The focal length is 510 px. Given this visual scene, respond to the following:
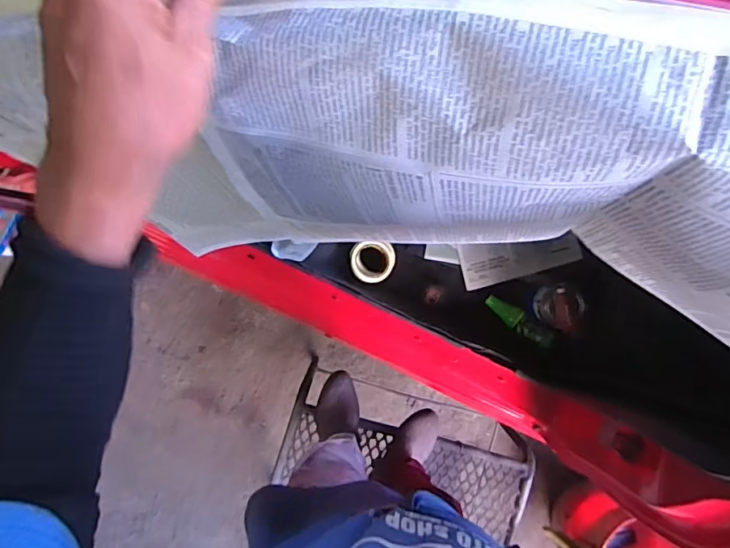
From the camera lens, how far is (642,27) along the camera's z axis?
215mm

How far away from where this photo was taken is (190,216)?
53.1cm

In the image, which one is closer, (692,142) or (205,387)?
(692,142)

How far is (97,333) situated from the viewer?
12.01 inches

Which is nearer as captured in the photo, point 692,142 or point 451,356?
point 692,142

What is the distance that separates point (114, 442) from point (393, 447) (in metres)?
1.073

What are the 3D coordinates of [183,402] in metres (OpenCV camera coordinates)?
(-0.636, 0.448, 1.796)

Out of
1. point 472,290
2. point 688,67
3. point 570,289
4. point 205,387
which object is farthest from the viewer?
point 205,387

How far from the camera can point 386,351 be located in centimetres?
123.7

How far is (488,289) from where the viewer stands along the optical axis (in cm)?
130.5

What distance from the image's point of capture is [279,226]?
1.570ft

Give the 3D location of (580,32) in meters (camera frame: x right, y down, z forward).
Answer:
(0.094, -0.106, 0.219)

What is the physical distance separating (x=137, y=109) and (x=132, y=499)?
1.945 m

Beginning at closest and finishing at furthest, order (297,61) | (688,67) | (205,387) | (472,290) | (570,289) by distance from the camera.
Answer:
1. (688,67)
2. (297,61)
3. (570,289)
4. (472,290)
5. (205,387)

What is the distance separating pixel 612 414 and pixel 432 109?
89.5cm

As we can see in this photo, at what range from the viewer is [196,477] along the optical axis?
5.987ft

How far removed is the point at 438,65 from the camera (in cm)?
24.0

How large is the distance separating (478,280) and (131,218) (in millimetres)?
1128

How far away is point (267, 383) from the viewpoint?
182.3cm

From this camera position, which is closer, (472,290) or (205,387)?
(472,290)

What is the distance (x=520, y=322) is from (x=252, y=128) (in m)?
1.090

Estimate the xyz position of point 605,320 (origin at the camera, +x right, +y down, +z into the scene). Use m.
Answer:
(0.510, 0.098, 1.072)

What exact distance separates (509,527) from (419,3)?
4.701 feet
